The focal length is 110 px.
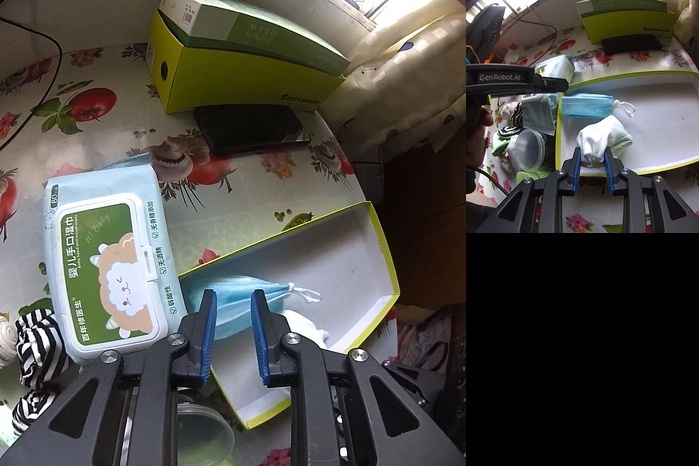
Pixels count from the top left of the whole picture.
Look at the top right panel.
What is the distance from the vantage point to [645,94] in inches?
6.75

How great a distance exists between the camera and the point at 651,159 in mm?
134

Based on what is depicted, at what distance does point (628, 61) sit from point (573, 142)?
0.694 ft

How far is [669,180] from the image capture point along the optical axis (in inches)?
4.35

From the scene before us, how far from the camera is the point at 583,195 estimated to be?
0.513 ft

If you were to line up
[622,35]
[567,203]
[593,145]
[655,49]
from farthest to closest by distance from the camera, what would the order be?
[622,35], [655,49], [567,203], [593,145]

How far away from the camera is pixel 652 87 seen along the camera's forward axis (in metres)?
0.17

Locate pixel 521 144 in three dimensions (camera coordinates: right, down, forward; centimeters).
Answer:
(-10.8, 4.8, 16.9)

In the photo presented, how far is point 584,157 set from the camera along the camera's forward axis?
10.7 centimetres

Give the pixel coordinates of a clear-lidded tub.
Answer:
[530,149]

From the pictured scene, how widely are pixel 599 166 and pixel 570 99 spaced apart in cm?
10.9

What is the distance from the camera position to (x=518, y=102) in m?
0.30

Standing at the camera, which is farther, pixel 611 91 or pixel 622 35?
pixel 622 35

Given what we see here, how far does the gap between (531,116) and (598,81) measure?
0.15 metres

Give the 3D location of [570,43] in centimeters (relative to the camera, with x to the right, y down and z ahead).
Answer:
(-4.9, -26.6, 33.4)

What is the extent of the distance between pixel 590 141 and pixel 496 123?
0.43 meters

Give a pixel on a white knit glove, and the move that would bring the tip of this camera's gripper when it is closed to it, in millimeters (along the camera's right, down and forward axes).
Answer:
(604, 139), offset (12, -18, -14)

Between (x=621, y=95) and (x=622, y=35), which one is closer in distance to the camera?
(x=621, y=95)

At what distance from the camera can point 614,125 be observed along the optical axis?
133 mm
